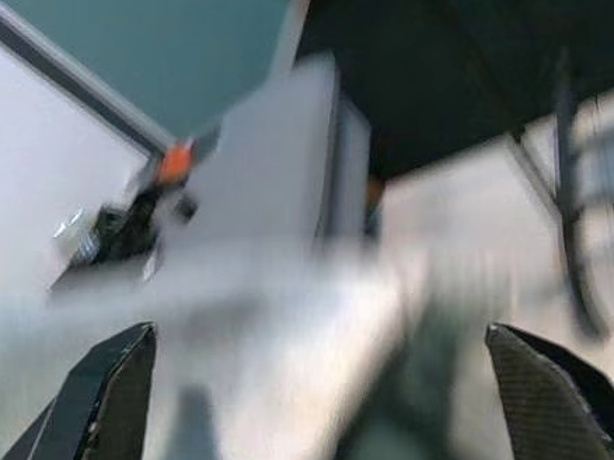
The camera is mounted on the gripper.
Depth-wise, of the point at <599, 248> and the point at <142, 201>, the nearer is the point at <599, 248>.
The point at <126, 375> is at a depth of 90 millimetres.
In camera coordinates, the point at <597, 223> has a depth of 938 millimetres.
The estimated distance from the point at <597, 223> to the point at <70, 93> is 1115 millimetres.
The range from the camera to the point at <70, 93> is 1295 millimetres.
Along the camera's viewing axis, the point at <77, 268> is 1090 millimetres out.
